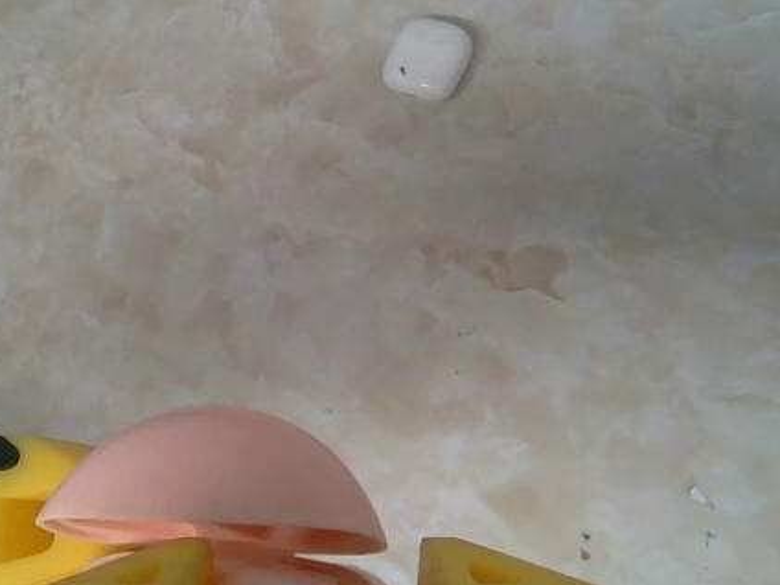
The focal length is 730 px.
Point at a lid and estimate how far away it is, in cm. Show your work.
Position in the image: (234, 475)
Opposite edges: (211, 540), (217, 408)
Apparent size = √((217 − 211)² + (540 − 408)²) = 132 px
Physical size ≈ 1.9 cm
Distance from the camera = focal length × physical size / apparent size = 730 × 1.9 / 132 = 10.5 cm
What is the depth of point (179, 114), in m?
0.483
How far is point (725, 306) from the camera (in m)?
0.329
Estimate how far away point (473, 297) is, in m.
0.375
